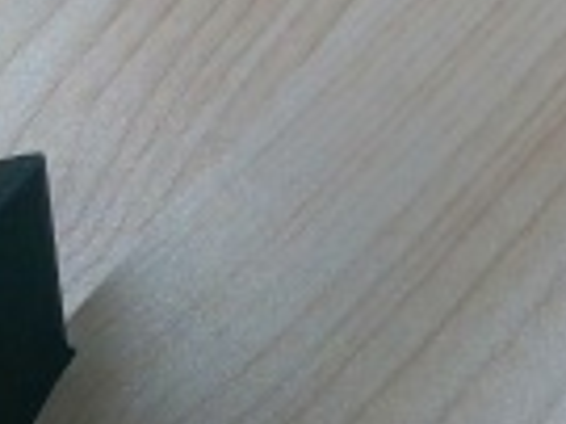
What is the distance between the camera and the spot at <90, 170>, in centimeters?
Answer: 11.5 centimeters
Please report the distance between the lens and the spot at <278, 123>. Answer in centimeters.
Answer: 11.6 centimeters
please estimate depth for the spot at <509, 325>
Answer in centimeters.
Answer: 10.3 centimeters
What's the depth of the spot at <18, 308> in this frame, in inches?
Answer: 3.3 inches
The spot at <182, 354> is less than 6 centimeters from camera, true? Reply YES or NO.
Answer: NO
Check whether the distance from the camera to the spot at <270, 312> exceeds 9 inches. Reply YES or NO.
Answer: NO
